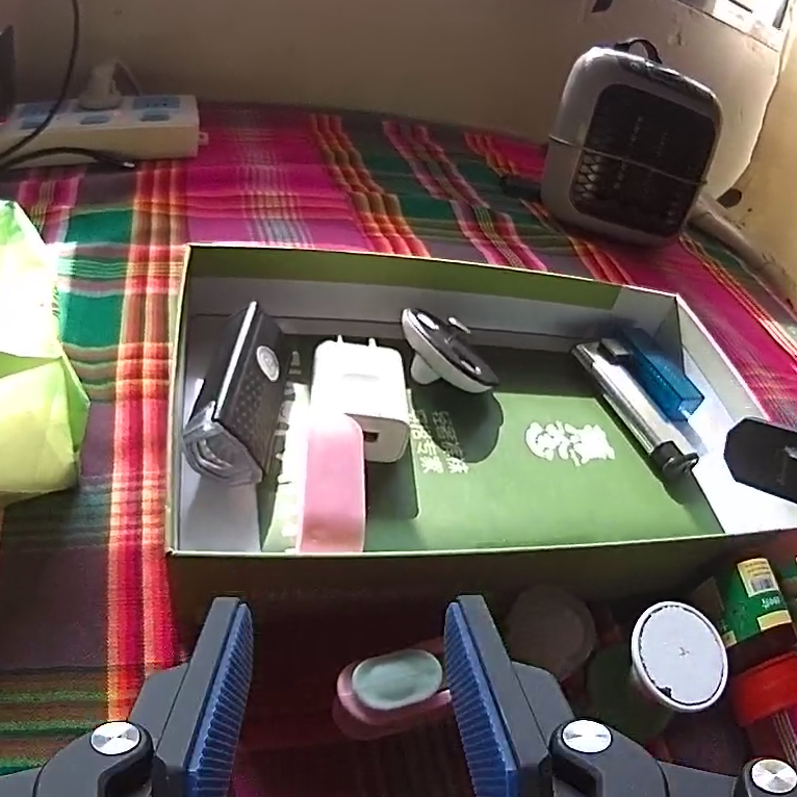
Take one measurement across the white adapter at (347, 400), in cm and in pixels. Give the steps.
Physical size ≈ 3.4 cm
Edges: (310, 399), (407, 402)
Size in the image = √((407 − 310)² + (402 − 399)²) = 97 px
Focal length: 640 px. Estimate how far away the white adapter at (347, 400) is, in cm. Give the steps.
Depth = focal length × physical size ÷ size in the image = 640 × 3.4 ÷ 97 = 22.4 cm
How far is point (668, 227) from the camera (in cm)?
39.7
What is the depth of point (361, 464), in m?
0.191
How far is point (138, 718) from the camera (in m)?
0.083
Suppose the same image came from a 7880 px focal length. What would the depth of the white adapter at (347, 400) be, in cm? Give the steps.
Depth = focal length × physical size ÷ size in the image = 7880 × 3.4 ÷ 97 = 276.2 cm
